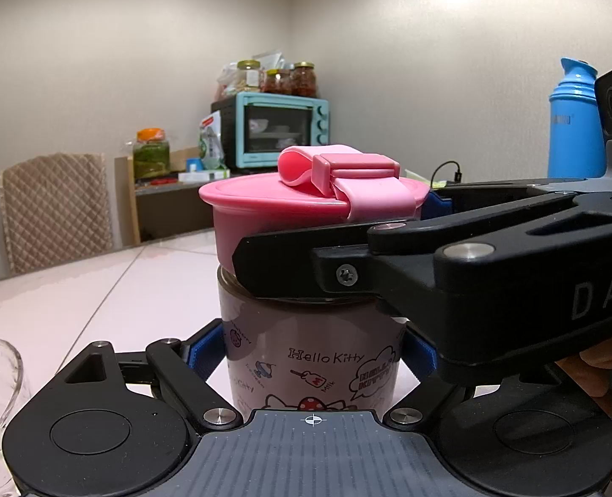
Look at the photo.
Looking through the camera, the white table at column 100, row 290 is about 335 mm away.
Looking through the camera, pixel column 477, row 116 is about 863 mm away.
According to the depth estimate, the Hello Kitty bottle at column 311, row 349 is 94 mm from the camera.
